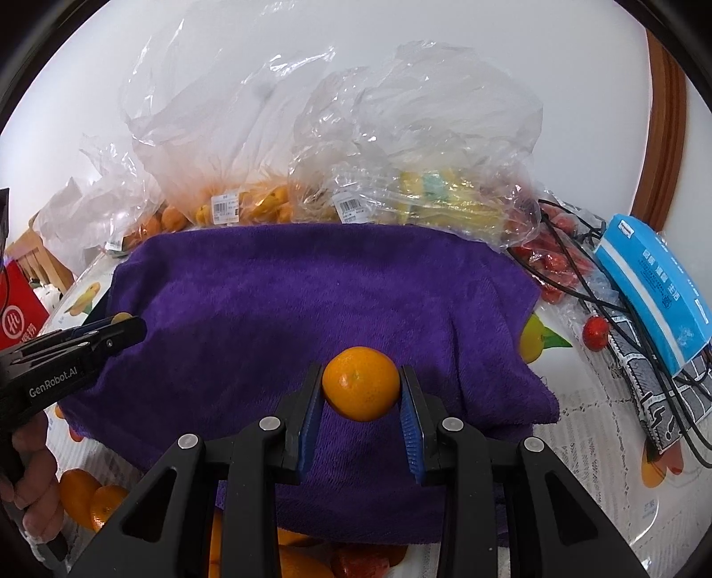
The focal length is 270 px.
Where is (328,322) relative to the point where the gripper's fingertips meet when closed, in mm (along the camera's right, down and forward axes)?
(-24, -23, 60)

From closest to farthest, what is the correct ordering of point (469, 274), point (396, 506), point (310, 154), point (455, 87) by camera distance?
point (396, 506) < point (455, 87) < point (469, 274) < point (310, 154)

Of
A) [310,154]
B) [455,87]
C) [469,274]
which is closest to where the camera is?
[455,87]

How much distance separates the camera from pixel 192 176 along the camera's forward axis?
0.23 meters

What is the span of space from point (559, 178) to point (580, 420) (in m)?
0.36

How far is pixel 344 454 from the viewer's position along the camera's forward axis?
12.3cm

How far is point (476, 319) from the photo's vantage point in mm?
155

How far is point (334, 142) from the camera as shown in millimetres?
201

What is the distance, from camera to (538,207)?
6.14 inches

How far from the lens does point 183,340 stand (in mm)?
178

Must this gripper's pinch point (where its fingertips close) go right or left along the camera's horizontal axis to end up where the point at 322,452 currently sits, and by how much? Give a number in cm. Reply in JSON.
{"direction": "left", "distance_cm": 2.1}

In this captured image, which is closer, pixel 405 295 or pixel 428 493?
pixel 428 493

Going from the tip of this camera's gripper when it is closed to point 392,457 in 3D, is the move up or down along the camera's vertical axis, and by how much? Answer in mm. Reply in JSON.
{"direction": "down", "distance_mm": 41}

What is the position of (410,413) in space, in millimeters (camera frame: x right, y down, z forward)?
(17, 37, 86)

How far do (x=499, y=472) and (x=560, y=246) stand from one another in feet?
0.73

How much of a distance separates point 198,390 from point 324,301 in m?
0.11

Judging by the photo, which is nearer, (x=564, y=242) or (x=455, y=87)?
(x=455, y=87)

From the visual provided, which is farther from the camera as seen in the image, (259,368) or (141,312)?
(141,312)

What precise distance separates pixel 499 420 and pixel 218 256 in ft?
0.86

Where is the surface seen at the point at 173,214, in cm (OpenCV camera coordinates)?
(-26.5, -12.4, 30.5)

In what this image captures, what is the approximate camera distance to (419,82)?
0.13 m

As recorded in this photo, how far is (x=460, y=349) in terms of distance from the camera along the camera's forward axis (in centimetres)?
15.9

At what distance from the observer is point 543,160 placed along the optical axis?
297 millimetres

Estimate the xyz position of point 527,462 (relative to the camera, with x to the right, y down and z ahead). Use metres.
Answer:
(0.046, 0.045, 0.056)

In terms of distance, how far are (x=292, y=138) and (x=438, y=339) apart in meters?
0.23

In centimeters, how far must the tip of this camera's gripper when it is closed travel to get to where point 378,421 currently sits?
2.8

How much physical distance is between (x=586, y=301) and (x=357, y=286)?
204 mm
